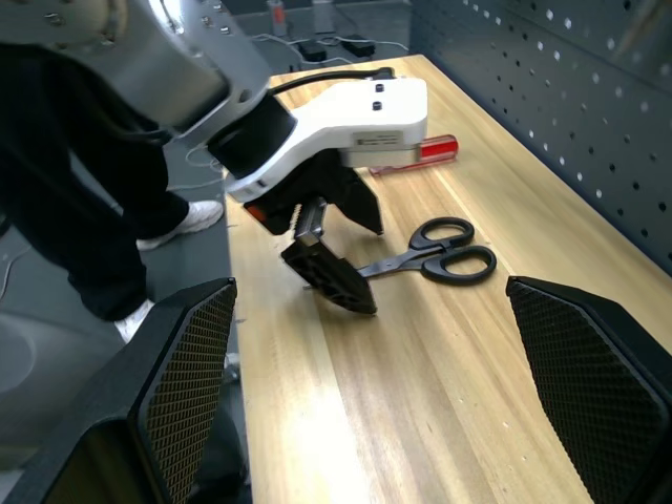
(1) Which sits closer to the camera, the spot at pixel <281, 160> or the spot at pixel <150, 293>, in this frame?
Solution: spot at pixel <281, 160>
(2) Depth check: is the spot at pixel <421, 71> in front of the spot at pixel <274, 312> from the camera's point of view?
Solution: no
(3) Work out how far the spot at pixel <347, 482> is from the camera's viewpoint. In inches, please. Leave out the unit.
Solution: 8.1
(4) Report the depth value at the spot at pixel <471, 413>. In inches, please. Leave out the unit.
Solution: 8.8
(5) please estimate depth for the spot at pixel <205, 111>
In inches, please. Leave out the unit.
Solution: 7.8
